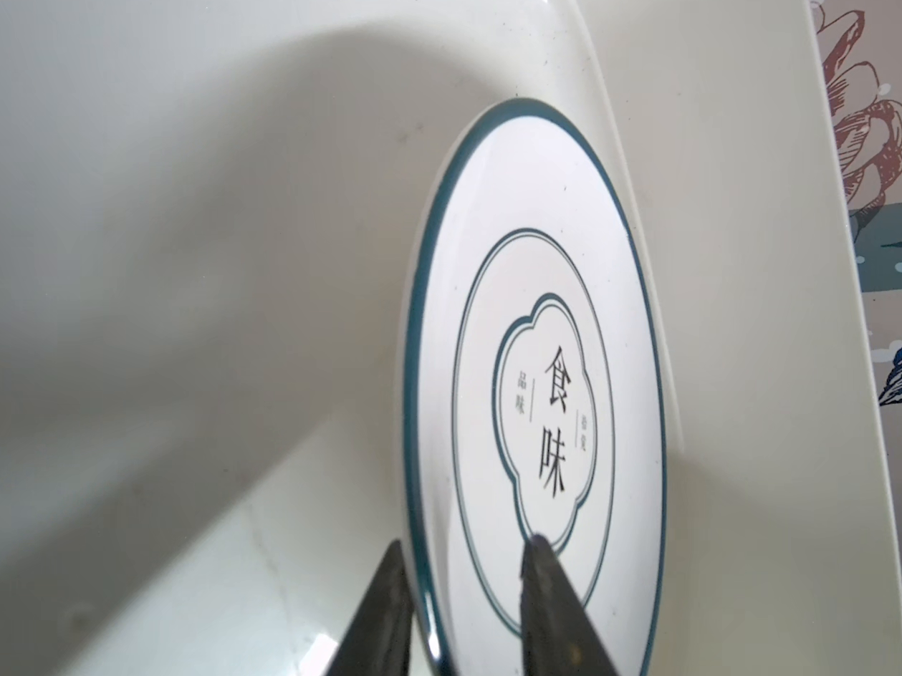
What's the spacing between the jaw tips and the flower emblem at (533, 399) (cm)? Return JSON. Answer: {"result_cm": 6.4}
